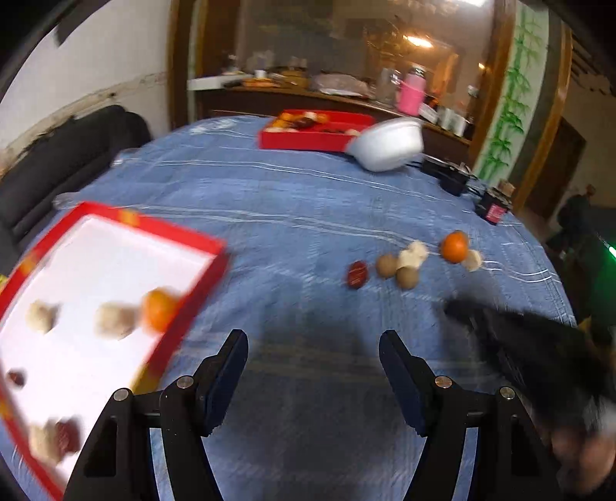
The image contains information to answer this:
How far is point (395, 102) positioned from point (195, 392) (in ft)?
2.846

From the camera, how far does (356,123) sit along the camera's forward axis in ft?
1.742

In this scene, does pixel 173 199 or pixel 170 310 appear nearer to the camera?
pixel 170 310

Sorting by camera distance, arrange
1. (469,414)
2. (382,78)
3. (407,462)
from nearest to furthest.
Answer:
(469,414) < (407,462) < (382,78)

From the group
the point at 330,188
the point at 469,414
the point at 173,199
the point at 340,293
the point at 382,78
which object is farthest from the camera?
the point at 382,78

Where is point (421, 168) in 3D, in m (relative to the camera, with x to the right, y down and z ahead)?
(0.247, -0.232, 0.446)

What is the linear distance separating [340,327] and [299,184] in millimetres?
215

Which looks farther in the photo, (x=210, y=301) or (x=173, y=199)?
(x=173, y=199)

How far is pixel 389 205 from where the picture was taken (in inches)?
12.15

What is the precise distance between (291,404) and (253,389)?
0.086 feet

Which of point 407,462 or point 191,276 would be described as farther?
point 191,276

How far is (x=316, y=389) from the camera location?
0.142 meters

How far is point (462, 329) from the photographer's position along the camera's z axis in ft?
0.610

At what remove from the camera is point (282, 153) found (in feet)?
1.277

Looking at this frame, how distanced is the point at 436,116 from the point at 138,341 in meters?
0.930

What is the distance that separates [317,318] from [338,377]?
49 mm

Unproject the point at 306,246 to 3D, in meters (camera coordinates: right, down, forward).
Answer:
(-0.003, -0.026, 0.229)

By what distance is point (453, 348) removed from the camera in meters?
0.172

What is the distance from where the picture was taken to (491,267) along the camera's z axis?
0.838 feet

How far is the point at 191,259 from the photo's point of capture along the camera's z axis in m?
0.196

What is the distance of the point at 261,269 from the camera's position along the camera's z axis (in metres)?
0.203

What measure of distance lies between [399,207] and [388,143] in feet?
0.336

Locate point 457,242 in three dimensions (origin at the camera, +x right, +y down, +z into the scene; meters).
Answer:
(0.169, -0.035, 0.232)
